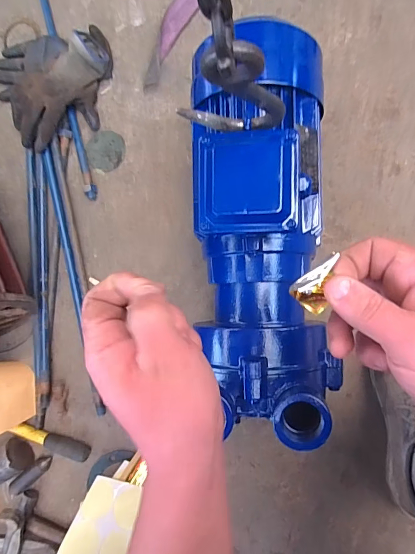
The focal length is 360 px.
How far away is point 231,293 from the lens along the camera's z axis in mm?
504

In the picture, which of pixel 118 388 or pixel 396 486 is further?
pixel 396 486

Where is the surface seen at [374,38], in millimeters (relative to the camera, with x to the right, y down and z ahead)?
(277, -388, 615)

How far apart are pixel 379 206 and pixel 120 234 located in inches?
17.96

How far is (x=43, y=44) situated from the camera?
0.718 meters

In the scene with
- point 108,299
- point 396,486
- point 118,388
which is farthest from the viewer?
point 396,486

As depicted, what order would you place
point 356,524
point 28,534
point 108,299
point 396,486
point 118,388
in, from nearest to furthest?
point 118,388
point 108,299
point 396,486
point 356,524
point 28,534

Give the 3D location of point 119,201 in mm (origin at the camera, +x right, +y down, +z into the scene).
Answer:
(-161, -135, 697)

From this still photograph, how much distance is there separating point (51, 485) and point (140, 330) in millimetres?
640

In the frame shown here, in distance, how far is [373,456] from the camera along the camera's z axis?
1.854ft

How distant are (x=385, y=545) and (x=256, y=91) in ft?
2.311

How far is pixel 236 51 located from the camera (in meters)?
0.275

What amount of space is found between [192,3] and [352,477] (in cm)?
87.5

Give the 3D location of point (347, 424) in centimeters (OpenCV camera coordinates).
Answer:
(23.8, 25.1, 58.8)

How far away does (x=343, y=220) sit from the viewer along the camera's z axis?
61.1cm

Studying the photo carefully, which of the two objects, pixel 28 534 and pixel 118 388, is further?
pixel 28 534

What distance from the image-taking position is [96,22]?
72.3 centimetres

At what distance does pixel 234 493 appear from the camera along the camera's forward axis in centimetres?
62.4

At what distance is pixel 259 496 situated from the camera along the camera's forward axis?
0.616m

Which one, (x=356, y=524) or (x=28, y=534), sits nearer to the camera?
(x=356, y=524)

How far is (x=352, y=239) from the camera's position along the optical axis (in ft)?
1.997

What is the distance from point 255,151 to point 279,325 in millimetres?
218

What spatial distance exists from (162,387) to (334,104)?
0.594 meters
